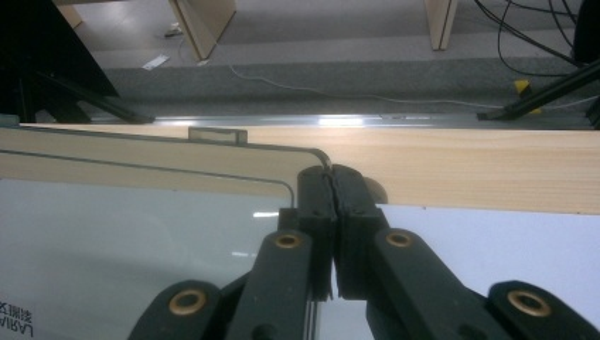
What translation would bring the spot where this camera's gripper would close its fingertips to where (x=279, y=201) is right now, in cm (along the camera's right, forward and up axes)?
(-2.5, 13.0, -1.8)

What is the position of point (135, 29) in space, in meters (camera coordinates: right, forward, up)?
(-1.098, 2.038, 0.941)

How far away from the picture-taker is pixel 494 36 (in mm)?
1431

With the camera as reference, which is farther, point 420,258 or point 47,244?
point 47,244

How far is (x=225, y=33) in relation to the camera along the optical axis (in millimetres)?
1820

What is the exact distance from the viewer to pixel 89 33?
6.930 feet

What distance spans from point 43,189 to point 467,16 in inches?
73.24

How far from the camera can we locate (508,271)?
0.186 meters

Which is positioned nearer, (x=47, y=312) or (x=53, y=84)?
(x=47, y=312)

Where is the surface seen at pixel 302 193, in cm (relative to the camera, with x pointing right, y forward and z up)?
(0.1, 9.1, -0.7)

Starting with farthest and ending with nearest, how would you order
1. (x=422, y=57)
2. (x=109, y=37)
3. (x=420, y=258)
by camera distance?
(x=109, y=37) → (x=422, y=57) → (x=420, y=258)

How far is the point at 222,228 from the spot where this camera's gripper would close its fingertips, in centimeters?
14.5

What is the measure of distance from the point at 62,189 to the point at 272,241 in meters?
0.306

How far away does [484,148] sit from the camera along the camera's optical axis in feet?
0.885

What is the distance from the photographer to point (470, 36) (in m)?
1.459

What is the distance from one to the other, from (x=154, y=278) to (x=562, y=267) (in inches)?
10.39

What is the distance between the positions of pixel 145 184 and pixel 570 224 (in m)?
0.325

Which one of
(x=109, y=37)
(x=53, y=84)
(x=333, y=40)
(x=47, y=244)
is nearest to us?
(x=47, y=244)

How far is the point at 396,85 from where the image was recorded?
133.0cm

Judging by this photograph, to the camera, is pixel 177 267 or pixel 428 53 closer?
pixel 177 267

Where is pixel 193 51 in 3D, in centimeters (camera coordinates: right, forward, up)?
(-56.4, 162.0, 62.6)

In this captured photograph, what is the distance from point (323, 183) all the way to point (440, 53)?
1.573 metres

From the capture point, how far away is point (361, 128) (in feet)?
1.002

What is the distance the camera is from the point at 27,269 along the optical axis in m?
0.238

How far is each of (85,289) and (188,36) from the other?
1569mm

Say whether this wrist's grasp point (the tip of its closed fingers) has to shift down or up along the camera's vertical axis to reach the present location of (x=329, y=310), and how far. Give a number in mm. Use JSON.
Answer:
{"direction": "down", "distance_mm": 80}

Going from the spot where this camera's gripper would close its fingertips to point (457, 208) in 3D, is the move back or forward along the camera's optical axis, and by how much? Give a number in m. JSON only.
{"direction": "forward", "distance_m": 0.103}
